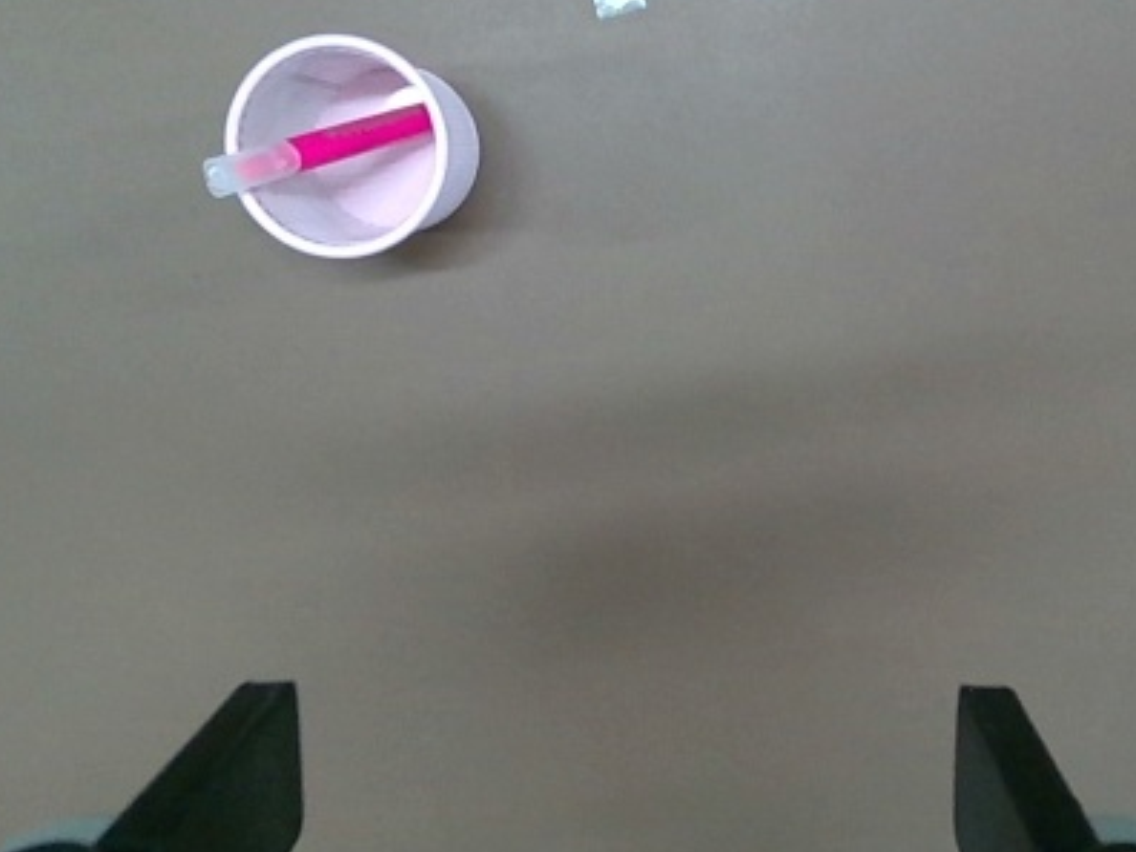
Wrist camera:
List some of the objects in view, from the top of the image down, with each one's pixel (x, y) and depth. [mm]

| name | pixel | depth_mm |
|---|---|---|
| pink marker | [225, 176] | 436 |
| white cup | [365, 205] | 536 |

